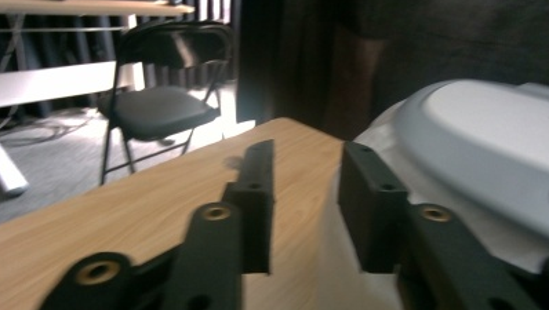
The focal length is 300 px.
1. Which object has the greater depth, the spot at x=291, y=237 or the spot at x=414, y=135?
The spot at x=291, y=237.
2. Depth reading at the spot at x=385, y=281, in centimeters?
10.6 centimetres.
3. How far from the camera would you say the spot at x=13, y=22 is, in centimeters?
146.2 centimetres.
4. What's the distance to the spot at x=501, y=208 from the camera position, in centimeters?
10.3 centimetres.
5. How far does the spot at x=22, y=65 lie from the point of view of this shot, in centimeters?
157.4 centimetres.
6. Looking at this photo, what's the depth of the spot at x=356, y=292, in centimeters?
14.0 centimetres.
